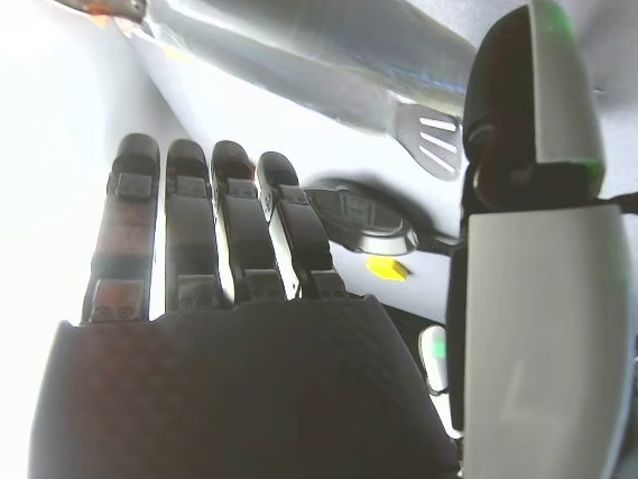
The depth of the spot at 498,1 is 16 cm.
The depth of the spot at 618,137 is 19 cm.
The depth of the spot at 437,292 is 58 cm.
The depth of the spot at 453,221 is 36 cm.
The depth of the spot at 414,232 is 38 cm.
The depth of the spot at 330,128 is 30 cm.
